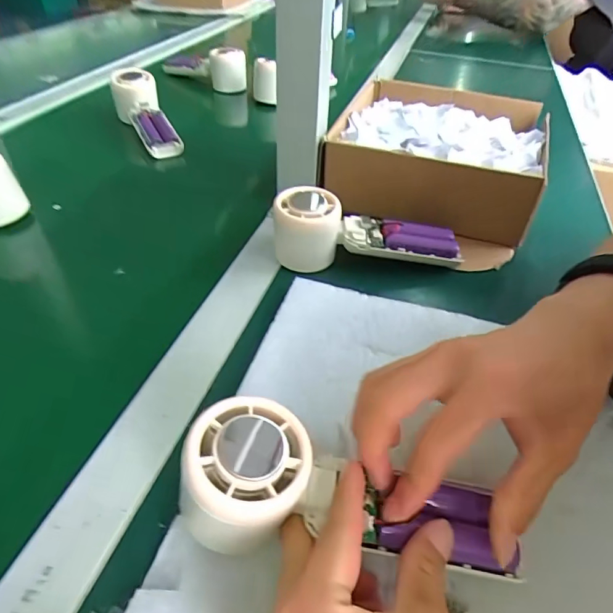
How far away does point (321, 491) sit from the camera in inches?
8.35

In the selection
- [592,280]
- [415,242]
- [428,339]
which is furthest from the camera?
[415,242]

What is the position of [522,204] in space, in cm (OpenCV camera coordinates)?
(18.9, -9.0, 39.2)

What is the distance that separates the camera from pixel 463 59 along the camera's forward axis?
96.5 centimetres

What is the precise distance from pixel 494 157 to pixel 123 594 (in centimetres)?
43.5

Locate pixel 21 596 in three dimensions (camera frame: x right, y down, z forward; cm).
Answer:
(-13.3, 13.6, 20.9)

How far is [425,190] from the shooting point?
1.385 feet

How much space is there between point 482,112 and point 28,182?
2.032 ft

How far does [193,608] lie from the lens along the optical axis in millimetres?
199

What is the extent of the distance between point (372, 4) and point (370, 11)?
27mm

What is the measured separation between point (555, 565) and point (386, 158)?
0.327 metres

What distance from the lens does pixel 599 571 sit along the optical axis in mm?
218

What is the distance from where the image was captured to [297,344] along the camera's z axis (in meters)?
0.316

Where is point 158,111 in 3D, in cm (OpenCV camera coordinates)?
(-19.3, -25.3, 58.0)

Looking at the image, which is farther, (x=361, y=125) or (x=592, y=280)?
(x=361, y=125)

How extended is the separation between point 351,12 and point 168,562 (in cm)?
176.2

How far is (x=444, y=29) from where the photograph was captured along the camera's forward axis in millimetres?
1352

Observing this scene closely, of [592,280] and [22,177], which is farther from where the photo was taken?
[22,177]

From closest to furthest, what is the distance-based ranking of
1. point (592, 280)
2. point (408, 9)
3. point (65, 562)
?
point (65, 562)
point (592, 280)
point (408, 9)

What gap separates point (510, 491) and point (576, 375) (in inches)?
2.45

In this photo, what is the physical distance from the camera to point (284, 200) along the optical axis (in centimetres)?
37.5

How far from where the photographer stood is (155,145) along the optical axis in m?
0.538

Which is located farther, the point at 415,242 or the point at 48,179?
the point at 48,179
